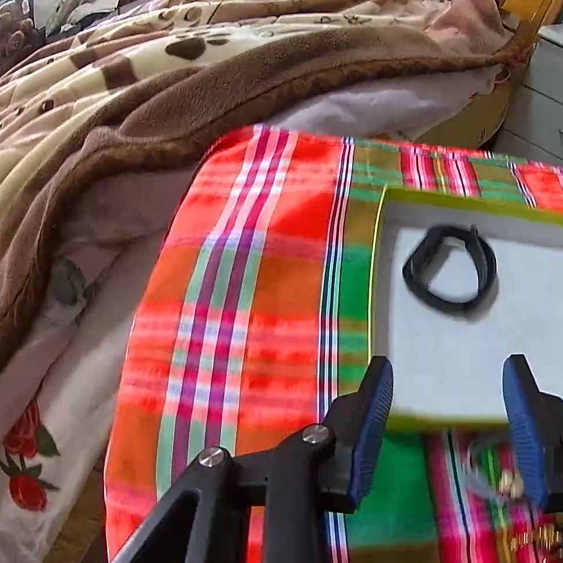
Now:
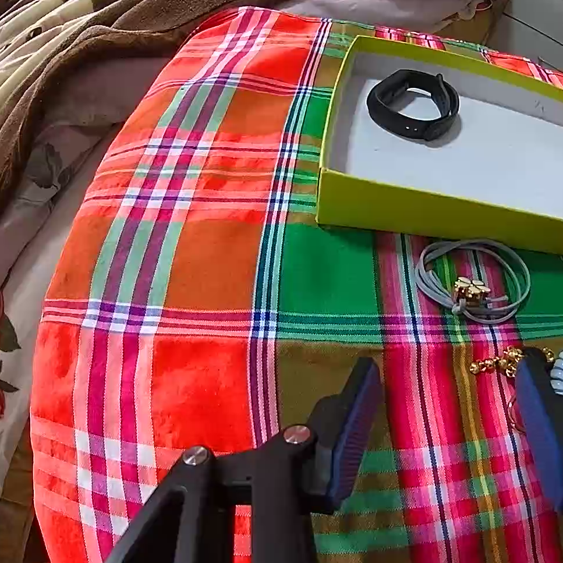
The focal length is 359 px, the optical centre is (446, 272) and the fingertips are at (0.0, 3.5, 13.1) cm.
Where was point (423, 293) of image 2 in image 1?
[471, 490]
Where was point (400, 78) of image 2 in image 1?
[435, 238]
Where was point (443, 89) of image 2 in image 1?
[480, 248]
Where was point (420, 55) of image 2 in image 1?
[453, 202]
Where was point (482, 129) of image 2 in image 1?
[519, 284]
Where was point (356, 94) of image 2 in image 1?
[390, 252]
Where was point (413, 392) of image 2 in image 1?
out of view
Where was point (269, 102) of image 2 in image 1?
[300, 272]
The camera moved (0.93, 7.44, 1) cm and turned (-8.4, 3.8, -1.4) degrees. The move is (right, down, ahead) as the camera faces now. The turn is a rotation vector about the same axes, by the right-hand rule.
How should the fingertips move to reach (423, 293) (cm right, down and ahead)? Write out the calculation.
In image 1: (471, 490)
Lens distortion: too large to triangulate
Depth ≈ 16.0 cm
Right of the camera = (x - centre x) × depth / focal length = (423 - 446) × 16.0 / 359 = -1.0 cm
Down from the camera = (y - centre y) × depth / focal length = (293 - 272) × 16.0 / 359 = 0.9 cm
Offset = (right, down, depth) - fingertips = (-1.0, 0.9, 16.0) - (0.0, 3.5, 13.1) = (-1.0, -2.6, 2.9) cm
If I closed now, would that point be between the fingertips? no
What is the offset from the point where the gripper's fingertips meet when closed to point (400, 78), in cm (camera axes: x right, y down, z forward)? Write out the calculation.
In image 1: (435, 238)
Lens distortion: too large to triangulate
Depth ≈ 21.1 cm
Right of the camera ≈ -3.0 cm
Down from the camera ≈ -12.9 cm
Offset = (right, down, depth) - fingertips = (-3.0, -12.9, 21.1) - (0.0, 3.5, 13.1) = (-3.0, -16.4, 8.0) cm
If I closed now, would that point be between the fingertips? no
